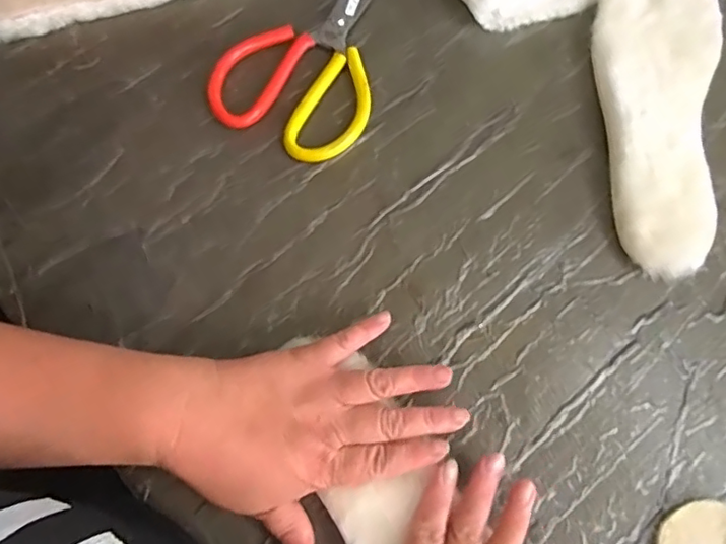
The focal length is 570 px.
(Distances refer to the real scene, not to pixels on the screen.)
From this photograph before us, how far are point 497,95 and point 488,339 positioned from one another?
192 mm

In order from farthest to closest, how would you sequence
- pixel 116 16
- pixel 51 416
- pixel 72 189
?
pixel 116 16 → pixel 72 189 → pixel 51 416

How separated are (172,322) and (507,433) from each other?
236mm

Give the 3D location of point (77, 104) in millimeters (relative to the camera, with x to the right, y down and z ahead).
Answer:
(-218, -130, 449)

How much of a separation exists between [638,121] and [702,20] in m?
0.10

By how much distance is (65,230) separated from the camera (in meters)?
0.42

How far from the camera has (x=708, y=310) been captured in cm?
38.1

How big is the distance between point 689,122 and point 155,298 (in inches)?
15.87

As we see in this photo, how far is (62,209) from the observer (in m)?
0.42

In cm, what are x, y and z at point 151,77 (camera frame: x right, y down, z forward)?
(-16.6, -15.5, 45.8)

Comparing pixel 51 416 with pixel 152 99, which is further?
pixel 152 99

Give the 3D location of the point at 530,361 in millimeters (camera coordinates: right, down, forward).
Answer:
(113, 60, 379)

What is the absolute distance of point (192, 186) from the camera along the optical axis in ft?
1.40

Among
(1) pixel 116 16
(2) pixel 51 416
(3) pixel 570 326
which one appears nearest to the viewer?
(2) pixel 51 416

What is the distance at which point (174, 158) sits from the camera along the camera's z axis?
1.420 ft

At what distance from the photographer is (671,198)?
384 mm

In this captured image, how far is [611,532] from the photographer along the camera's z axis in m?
0.35

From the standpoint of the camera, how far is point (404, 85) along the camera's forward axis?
1.457 feet

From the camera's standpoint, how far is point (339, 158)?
42.8cm

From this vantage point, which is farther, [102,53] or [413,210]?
[102,53]

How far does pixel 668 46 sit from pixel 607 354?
244mm

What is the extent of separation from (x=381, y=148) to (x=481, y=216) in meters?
0.09

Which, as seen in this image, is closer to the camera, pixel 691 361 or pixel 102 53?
pixel 691 361
